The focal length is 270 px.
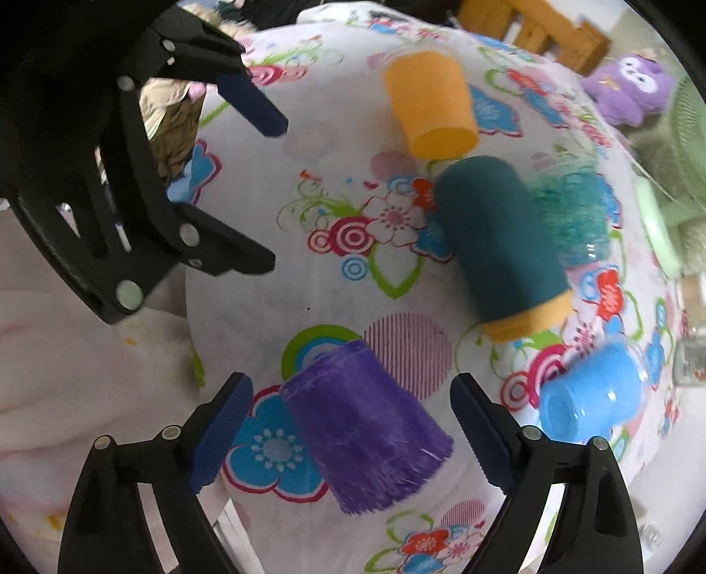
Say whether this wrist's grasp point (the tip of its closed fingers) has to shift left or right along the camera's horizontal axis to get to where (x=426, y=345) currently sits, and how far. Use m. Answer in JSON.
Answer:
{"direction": "right", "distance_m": 0.046}

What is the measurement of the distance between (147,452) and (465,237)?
0.173 metres

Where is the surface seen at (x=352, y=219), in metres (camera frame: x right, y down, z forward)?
(0.001, -0.055, 0.176)

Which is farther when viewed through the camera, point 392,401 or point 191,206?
point 392,401

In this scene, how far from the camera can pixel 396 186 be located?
0.180 meters

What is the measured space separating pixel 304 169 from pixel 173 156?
0.552 meters

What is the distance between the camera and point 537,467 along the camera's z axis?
5.2cm

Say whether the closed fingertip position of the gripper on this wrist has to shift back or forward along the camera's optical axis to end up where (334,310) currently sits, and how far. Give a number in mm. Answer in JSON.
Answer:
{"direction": "forward", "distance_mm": 38}

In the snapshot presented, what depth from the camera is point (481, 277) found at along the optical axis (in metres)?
0.137

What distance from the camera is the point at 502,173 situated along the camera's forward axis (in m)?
0.129

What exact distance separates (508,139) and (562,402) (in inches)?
9.19

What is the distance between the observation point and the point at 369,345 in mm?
165

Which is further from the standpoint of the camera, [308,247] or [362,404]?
[308,247]

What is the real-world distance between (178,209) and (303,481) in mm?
170

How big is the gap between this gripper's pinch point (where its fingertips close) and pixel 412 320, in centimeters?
5.9

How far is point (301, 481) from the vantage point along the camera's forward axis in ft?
0.493

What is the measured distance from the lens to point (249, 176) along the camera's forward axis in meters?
0.178

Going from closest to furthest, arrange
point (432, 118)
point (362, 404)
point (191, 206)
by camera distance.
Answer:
point (191, 206) < point (362, 404) < point (432, 118)

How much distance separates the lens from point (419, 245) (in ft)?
0.573

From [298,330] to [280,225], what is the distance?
0.233 feet

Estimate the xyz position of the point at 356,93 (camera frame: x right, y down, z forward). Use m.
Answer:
(0.005, -0.189, 0.194)

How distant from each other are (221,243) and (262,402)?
4.37 inches

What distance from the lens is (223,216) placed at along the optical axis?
0.173 metres

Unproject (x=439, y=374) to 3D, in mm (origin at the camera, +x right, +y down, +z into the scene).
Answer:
(57, 46, 164)

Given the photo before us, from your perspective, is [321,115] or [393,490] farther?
[321,115]

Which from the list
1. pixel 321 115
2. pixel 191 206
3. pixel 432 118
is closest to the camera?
pixel 191 206

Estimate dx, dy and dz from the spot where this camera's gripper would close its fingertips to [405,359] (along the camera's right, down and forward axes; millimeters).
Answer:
(33, -1, 35)
